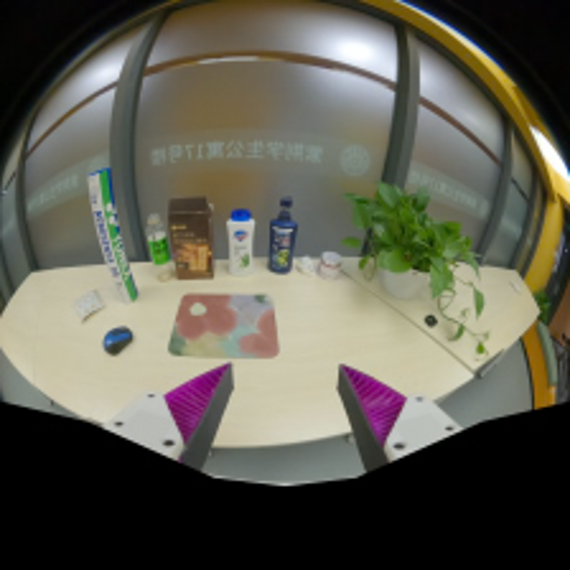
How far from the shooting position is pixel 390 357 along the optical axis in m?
0.494

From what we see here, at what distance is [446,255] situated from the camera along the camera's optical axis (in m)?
0.504

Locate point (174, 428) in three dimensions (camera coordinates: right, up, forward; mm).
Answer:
(-47, -62, 70)

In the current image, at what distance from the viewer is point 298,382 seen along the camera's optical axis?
0.429 metres

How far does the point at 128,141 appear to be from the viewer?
1.549 ft

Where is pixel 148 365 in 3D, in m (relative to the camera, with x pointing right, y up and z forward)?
(-0.303, -0.180, 0.402)

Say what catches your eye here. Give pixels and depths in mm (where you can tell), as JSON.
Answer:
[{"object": "dark bottle", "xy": [283, 237], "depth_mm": 636}, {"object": "green bottle", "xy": [159, 248], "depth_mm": 560}, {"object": "mouse", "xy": [118, 339], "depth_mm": 401}, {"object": "green potted plant", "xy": [416, 245]}, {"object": "white bottle", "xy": [240, 237], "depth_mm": 610}, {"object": "brown box", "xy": [189, 235], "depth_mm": 558}]

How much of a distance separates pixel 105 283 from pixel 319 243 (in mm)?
837

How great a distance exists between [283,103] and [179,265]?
2.017ft

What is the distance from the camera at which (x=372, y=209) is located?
0.610 metres

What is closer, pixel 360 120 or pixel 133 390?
pixel 133 390

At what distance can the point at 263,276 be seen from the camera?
701 millimetres

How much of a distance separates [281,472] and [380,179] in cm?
137.9

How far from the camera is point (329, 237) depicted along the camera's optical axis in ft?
2.889

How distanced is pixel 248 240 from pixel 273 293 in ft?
0.555

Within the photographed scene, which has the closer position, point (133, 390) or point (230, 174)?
point (133, 390)

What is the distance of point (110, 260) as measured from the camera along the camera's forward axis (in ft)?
1.444

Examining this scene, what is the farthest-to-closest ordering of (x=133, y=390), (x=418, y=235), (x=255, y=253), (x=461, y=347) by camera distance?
1. (x=255, y=253)
2. (x=461, y=347)
3. (x=418, y=235)
4. (x=133, y=390)
